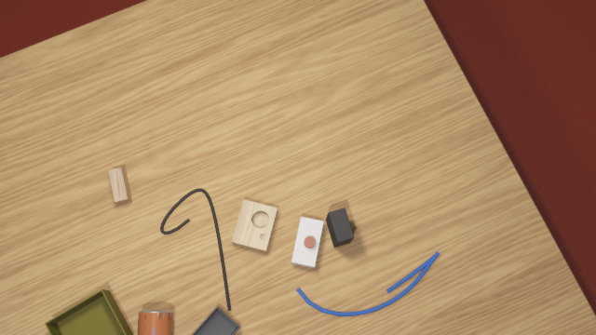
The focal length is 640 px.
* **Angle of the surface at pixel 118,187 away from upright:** 90°
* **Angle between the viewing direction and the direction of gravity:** 14°
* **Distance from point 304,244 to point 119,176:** 326 mm
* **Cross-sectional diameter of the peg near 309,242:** 19 mm
